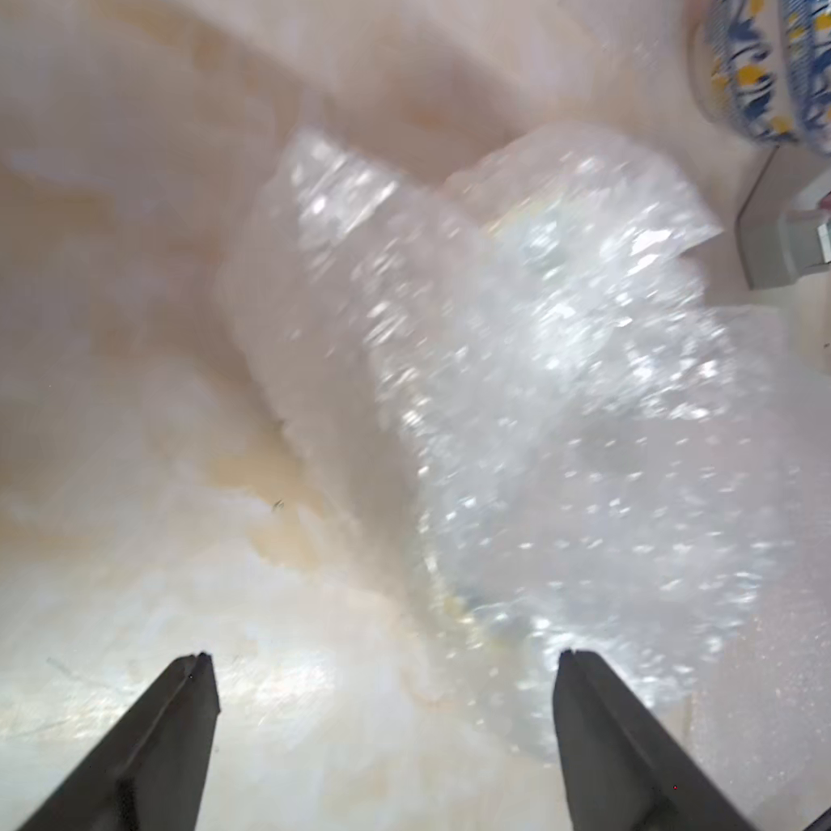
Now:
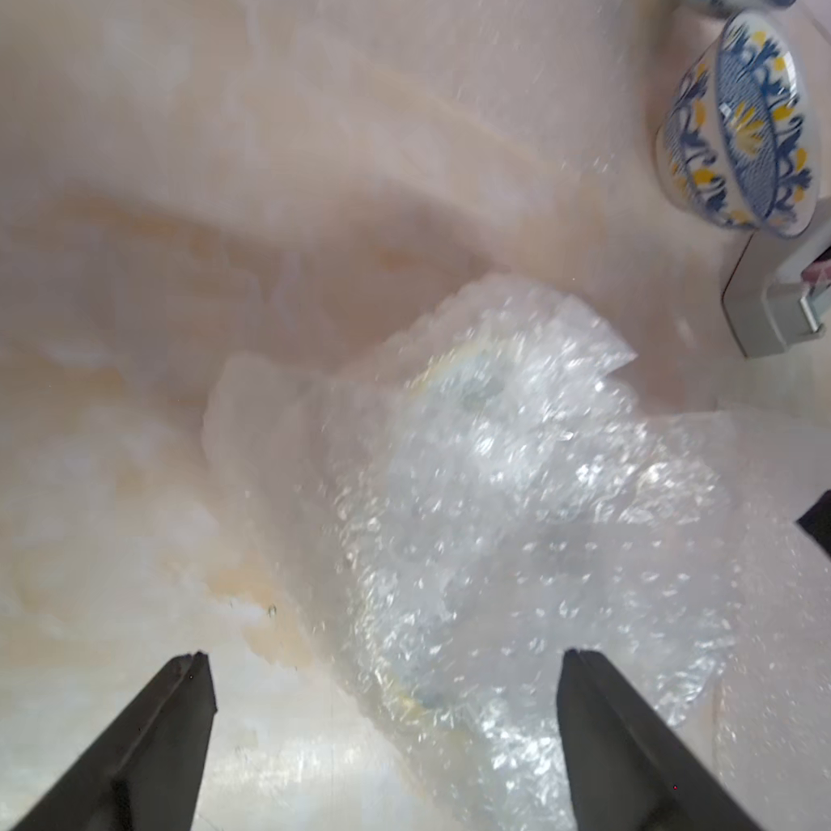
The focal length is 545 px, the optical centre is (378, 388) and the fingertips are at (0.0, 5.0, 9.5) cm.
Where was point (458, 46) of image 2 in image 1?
out of view
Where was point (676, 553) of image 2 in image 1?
[731, 450]
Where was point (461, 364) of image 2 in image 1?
[530, 220]
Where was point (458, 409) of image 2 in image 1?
[526, 272]
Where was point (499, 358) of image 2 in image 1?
[569, 221]
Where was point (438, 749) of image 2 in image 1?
[484, 653]
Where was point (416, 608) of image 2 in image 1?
[474, 491]
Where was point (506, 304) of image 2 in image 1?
[589, 150]
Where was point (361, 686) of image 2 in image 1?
[409, 579]
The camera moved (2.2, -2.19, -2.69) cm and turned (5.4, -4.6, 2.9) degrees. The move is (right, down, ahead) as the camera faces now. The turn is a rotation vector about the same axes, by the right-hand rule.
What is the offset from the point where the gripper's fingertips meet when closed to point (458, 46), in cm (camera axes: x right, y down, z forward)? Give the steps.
Match in image 1: out of view, so can't triangulate
Depth: about 25.0 cm
Right of the camera: about 3.6 cm
Down from the camera: about -14.7 cm
From the fingertips = (right, down, depth) - fingertips = (3.6, -14.7, 25.0) - (0.0, 5.0, 9.5) = (3.6, -19.7, 15.5) cm
Would closing now pinch that exact spot? no
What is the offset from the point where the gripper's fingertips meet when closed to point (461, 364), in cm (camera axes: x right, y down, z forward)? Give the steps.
Match in image 1: (530, 220)
Lens distortion: small
Without the rotation = (530, 220) rotated by (-5.4, 4.6, -2.9) degrees = (566, 263)
Disparity in x = 566 - 461 = 105 px
Pixels from centre = 566 - 378 = 188 px
Depth = (focal length * move right - pixels from centre * move ahead) / disparity = (545 * 2.2 - 188 * (-2.69)) / 105 = (1199 - (-505.72)) / 105 = 1704.72 / 105 = 16.2 cm
Right of the camera = (x - centre x) * depth / focal length = (461 - 378) * 16.2 / 545 = 2.5 cm
Down from the camera = (y - centre y) * depth / focal length = (364 - 388) * 16.2 / 545 = -0.7 cm
From the fingertips = (right, down, depth) - fingertips = (2.5, -0.7, 16.2) - (0.0, 5.0, 9.5) = (2.5, -5.7, 6.7) cm
Would closing now pinch that exact spot? no
